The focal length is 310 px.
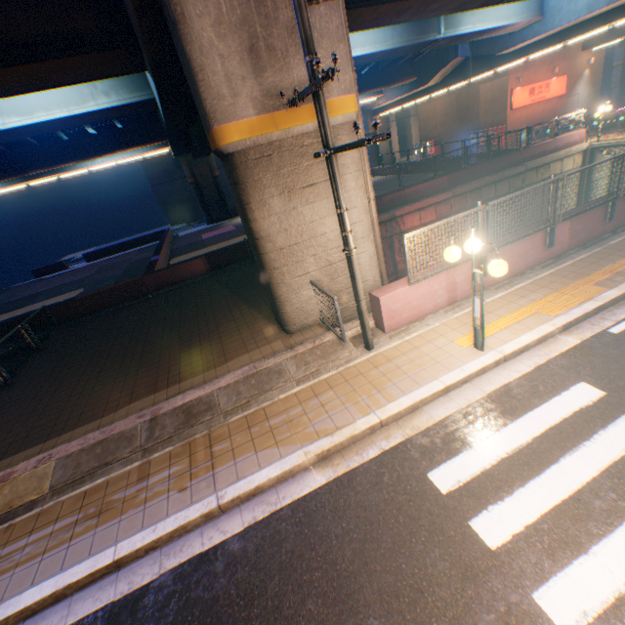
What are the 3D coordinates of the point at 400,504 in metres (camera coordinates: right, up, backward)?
(1.19, -2.59, -4.22)

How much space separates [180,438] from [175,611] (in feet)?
8.98

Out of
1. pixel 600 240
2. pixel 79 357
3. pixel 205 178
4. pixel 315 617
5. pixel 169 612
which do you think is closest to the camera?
pixel 315 617

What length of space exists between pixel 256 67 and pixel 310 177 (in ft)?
7.22

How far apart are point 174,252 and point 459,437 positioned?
2485 cm

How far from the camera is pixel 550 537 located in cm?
351

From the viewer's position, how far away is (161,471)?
5.50 metres

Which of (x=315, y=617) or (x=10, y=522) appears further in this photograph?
(x=10, y=522)

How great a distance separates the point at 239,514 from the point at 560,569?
12.9 ft

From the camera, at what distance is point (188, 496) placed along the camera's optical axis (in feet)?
16.1

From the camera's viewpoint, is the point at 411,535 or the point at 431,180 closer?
the point at 411,535

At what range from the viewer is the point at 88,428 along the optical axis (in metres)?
6.86

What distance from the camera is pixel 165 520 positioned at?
463 cm

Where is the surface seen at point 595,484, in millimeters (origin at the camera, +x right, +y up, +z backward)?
(3492, -2129, -3859)

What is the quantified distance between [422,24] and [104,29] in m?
15.4

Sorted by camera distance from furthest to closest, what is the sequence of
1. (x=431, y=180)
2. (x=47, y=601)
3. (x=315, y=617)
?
(x=431, y=180) > (x=47, y=601) > (x=315, y=617)

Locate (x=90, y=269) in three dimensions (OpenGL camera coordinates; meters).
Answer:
(-20.05, 3.92, -28.20)

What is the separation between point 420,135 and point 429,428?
42666mm

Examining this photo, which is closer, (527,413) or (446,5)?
(527,413)

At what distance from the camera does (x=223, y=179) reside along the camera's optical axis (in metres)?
43.9

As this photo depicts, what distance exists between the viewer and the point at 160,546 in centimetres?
450

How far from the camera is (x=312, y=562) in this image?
3871 millimetres

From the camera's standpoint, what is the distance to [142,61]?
928 centimetres
